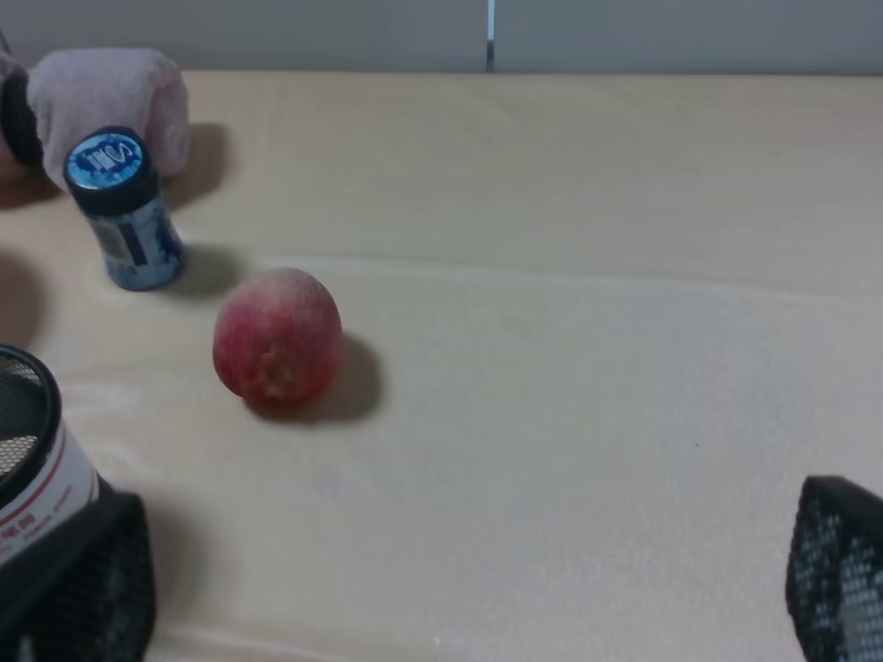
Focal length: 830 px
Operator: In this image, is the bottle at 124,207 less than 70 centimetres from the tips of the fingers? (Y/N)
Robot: Y
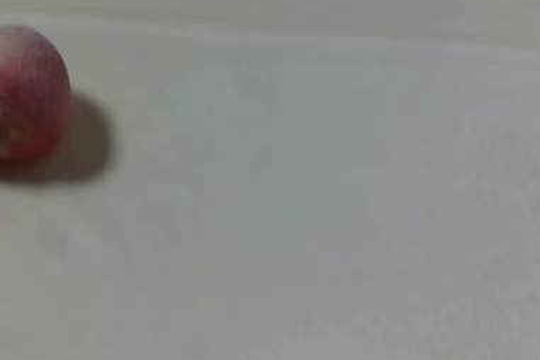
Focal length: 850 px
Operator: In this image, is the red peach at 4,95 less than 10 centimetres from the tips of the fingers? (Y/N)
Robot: N
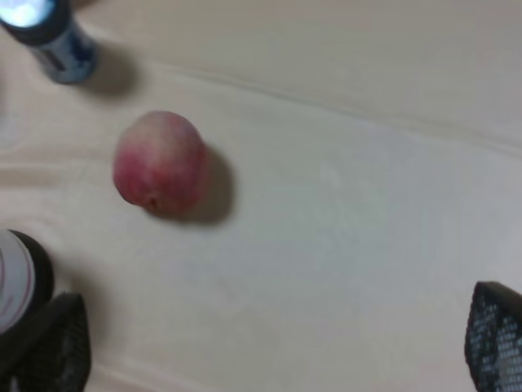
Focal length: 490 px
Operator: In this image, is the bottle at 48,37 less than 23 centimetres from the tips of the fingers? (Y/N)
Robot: N
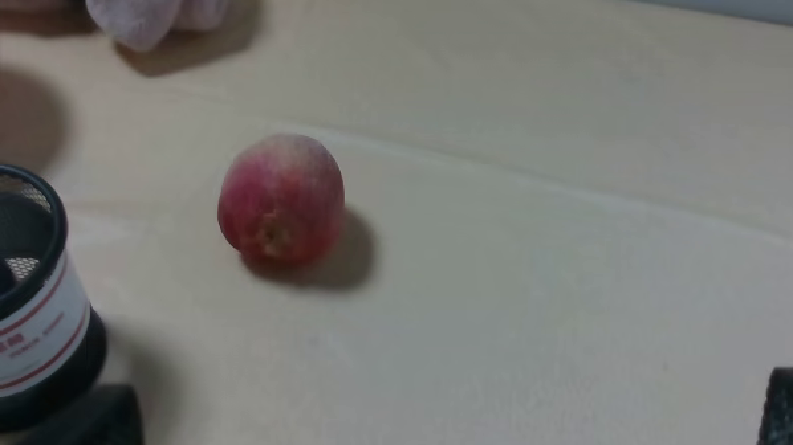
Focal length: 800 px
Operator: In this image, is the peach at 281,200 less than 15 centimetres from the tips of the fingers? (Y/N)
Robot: N
